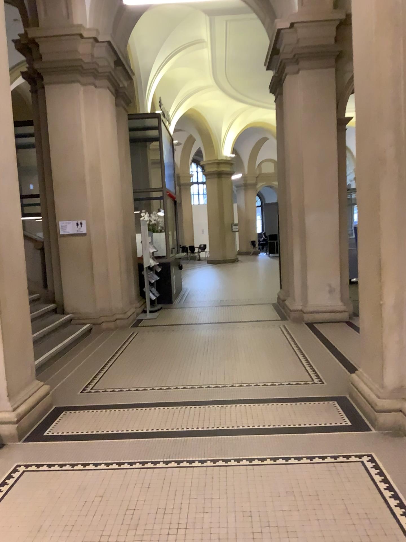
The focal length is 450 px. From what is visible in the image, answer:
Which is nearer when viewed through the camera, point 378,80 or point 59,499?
point 59,499

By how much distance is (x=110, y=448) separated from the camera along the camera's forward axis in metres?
3.27

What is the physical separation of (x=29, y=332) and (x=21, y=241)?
0.81m

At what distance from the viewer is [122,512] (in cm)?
251

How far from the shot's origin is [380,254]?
338cm

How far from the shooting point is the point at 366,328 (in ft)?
11.9

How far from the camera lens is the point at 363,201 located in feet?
11.4

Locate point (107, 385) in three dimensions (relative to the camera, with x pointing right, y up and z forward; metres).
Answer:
(-0.97, -1.17, 4.53)

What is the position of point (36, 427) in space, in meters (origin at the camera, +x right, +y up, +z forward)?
(-1.37, -1.29, 3.66)

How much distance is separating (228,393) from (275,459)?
1.22m

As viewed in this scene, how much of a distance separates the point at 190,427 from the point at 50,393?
1.54 meters

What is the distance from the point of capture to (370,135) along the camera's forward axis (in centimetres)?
333

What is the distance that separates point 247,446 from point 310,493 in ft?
2.22

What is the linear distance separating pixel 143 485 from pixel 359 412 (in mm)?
1847

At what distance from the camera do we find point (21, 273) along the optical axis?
12.6ft

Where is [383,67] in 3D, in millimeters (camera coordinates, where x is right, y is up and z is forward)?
(1281, 1442, 3221)

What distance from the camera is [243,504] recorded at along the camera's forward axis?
2529mm

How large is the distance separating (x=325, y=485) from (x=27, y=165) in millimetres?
3530

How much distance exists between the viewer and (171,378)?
4629mm
